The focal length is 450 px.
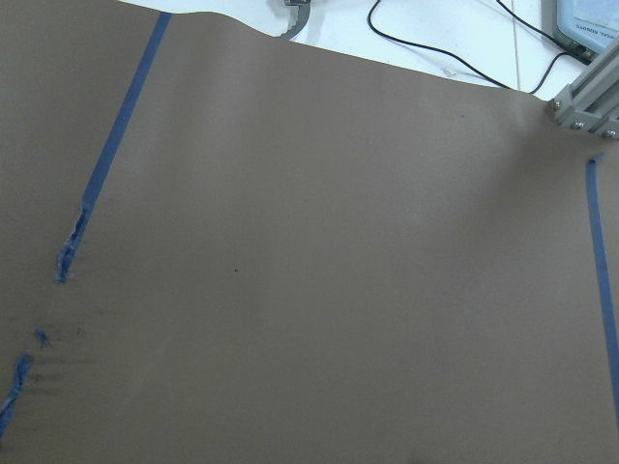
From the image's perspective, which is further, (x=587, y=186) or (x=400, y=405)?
(x=587, y=186)

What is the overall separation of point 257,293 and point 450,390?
0.146 metres

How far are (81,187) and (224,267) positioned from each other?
118 mm

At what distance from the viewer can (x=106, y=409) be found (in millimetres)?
267

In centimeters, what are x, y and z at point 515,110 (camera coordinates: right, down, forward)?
(19.1, -11.6, 41.8)

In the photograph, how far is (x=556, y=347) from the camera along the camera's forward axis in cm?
32.8

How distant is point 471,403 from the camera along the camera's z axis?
0.989 ft

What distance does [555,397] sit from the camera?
31.2cm

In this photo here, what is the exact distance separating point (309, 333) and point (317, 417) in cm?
5.2

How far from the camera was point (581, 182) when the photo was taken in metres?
0.397

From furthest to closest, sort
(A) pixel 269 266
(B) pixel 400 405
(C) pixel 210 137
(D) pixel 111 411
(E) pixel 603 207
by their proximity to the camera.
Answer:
(E) pixel 603 207 → (C) pixel 210 137 → (A) pixel 269 266 → (B) pixel 400 405 → (D) pixel 111 411

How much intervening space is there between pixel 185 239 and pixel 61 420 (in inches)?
5.21

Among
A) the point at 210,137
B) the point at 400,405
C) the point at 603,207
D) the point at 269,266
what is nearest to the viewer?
the point at 400,405

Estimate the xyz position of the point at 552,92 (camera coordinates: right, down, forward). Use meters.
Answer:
(0.318, -0.187, 0.588)

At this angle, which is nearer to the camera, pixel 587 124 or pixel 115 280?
pixel 115 280

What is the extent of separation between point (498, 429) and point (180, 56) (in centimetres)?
37.6

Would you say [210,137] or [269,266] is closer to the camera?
[269,266]

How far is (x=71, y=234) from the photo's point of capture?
306 mm

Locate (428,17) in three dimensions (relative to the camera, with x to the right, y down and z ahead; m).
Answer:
(0.162, -0.295, 0.611)

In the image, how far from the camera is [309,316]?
1.016 ft

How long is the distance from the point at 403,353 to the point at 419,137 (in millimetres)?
186

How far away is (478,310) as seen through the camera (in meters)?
0.331

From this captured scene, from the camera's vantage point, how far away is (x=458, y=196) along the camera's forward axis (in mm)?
371
